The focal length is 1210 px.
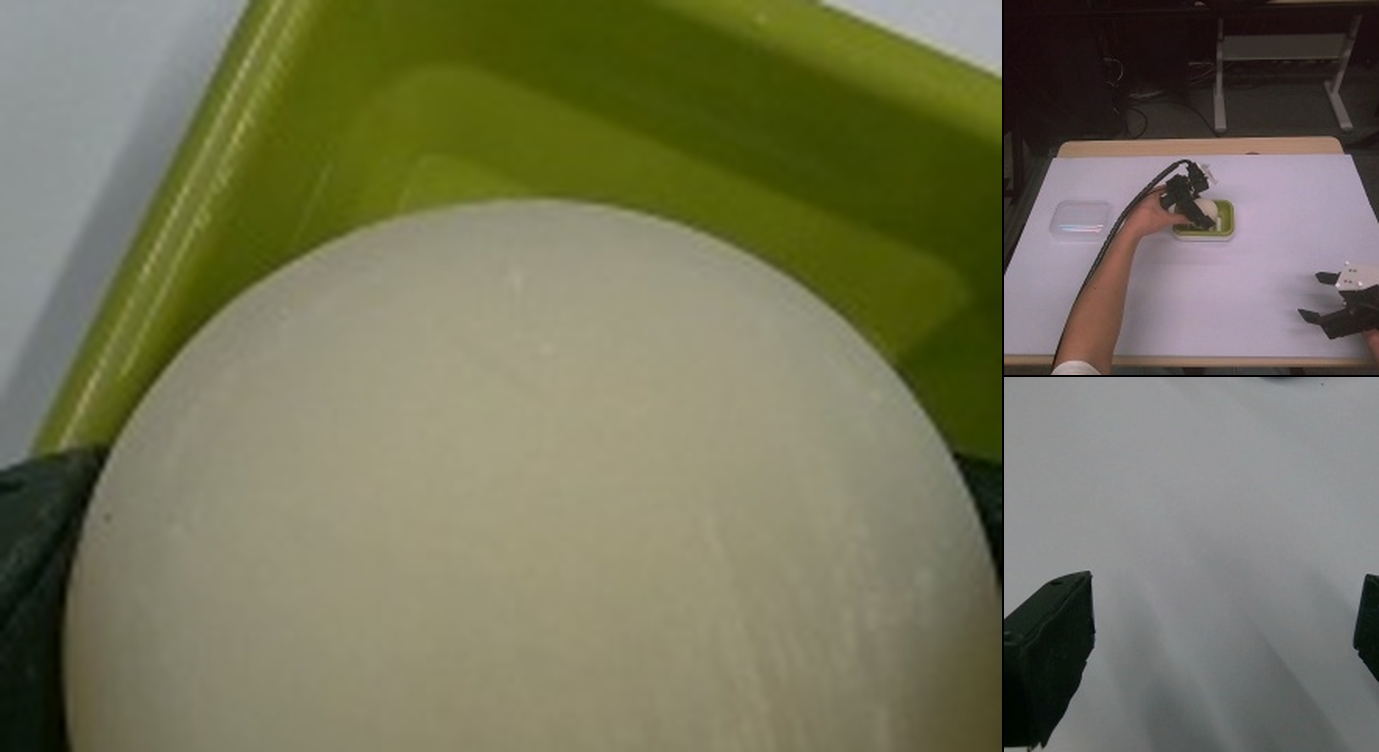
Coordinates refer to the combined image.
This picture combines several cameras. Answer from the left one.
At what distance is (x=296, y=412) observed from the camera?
7.6cm

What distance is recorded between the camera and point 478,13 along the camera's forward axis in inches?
4.83

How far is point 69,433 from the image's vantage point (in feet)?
0.287

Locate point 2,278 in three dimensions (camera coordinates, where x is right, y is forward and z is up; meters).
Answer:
(-0.058, 0.136, 0.011)

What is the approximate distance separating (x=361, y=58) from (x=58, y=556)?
0.063 meters

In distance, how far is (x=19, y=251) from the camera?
0.448ft

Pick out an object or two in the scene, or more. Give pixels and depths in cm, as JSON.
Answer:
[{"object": "cream-white ball", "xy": [534, 644], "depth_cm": 7.2}]

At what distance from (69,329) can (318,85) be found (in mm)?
44

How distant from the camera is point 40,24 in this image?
0.470 feet

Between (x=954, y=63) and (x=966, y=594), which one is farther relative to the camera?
(x=954, y=63)

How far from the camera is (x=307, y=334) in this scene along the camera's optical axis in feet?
0.255

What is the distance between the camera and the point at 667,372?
0.077 metres

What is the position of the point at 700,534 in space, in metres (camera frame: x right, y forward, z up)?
(0.012, 0.074, -0.010)

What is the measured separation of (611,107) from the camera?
0.422 feet

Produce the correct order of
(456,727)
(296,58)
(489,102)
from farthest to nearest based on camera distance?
(489,102), (296,58), (456,727)

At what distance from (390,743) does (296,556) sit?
1.3 centimetres

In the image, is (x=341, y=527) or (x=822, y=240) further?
(x=822, y=240)
